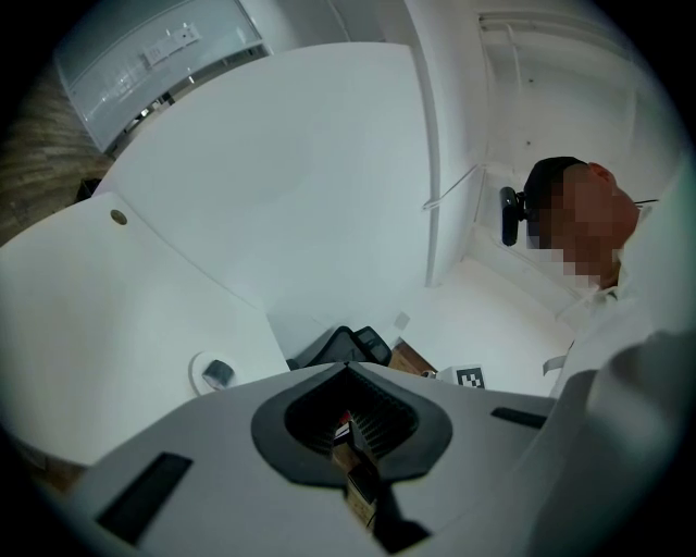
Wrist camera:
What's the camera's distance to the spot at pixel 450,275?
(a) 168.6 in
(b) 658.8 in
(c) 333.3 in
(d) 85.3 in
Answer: (d)
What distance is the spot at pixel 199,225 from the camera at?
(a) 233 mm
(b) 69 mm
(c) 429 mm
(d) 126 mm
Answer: (c)
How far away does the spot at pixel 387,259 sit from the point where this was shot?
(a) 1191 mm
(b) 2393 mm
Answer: (a)
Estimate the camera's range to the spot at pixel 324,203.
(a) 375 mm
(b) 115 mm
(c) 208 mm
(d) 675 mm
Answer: (d)
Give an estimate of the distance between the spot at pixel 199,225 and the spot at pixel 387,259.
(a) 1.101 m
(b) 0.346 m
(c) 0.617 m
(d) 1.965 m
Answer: (a)
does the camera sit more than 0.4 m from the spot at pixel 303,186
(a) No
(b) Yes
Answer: (b)
